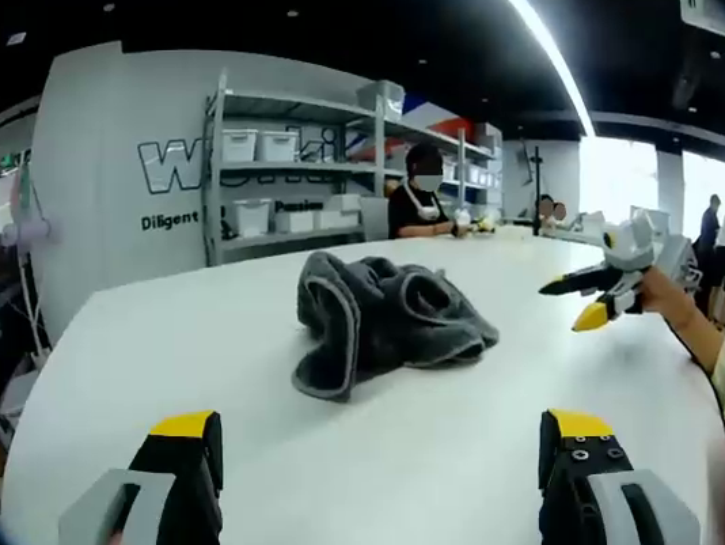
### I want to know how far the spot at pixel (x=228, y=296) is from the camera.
0.547 m

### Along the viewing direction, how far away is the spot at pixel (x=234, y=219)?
2.049 m

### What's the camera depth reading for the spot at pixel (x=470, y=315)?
0.404 m

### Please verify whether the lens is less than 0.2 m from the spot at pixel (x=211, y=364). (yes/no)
no

